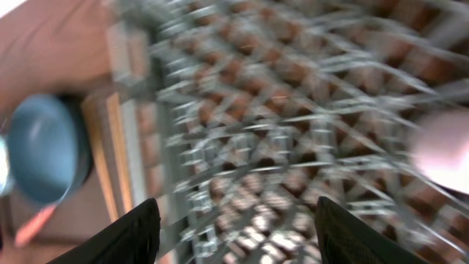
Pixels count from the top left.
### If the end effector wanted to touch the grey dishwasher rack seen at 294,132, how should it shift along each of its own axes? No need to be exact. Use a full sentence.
The hand-frame displacement from the fingertips to the grey dishwasher rack seen at 294,132 is 7 centimetres right, 5 centimetres down and 19 centimetres forward.

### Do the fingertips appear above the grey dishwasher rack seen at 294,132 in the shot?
No.

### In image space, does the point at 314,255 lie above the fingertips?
No.

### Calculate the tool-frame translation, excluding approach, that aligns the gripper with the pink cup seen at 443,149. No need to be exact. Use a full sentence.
The alignment correction needed for the pink cup seen at 443,149 in the tool frame is 21 centimetres right and 4 centimetres down.

